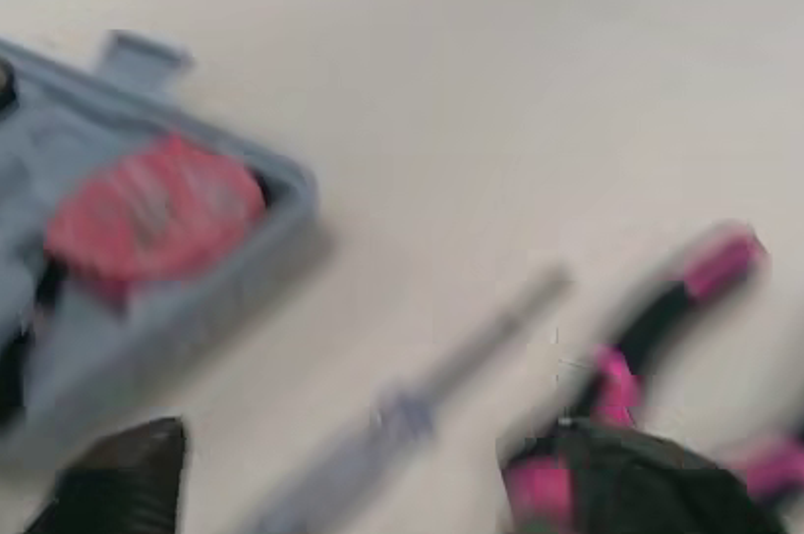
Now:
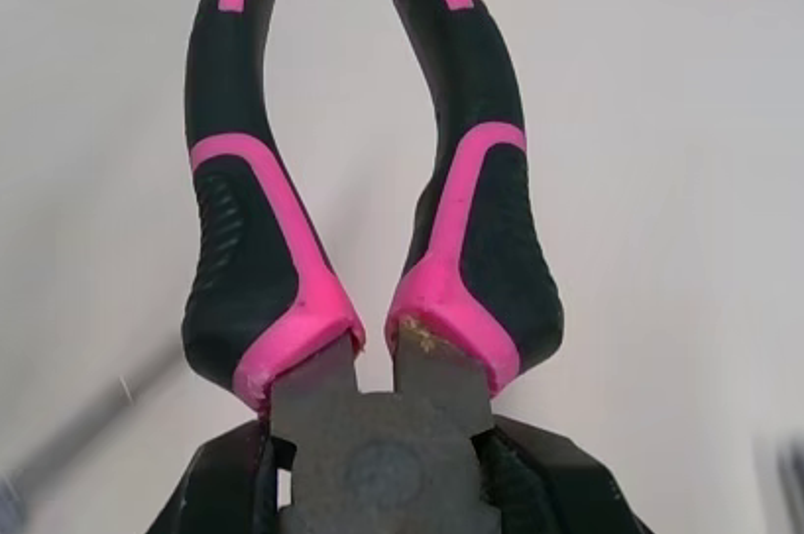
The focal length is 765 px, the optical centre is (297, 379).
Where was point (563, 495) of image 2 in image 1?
on the gripper
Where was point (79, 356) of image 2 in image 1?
[293, 433]
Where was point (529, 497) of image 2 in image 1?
on the gripper
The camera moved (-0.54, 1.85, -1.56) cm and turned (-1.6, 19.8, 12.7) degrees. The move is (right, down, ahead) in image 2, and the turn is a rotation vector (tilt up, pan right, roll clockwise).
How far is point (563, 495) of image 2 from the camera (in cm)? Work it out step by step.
Same point in image 1: it moves with the camera, so can't triangulate
Estimated depth ≈ 6.9 cm
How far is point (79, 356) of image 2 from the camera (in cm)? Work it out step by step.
Same point in image 1: (293, 433)
Lens distortion: small
With the camera's turn undone = (293, 433) rotated by (1.6, -19.8, -12.7) degrees = (30, 444)
Shift in y = 444 - 356 = 88 px
Pixels from centre = 444 - 379 = 65 px
Depth = (focal length × move down - pixels from centre × move ahead) / shift = (765 × 1.85 - 65 × (-1.56)) / 88 = (1415.25 - (-101.4)) / 88 = 1516.65 / 88 = 17.2 cm
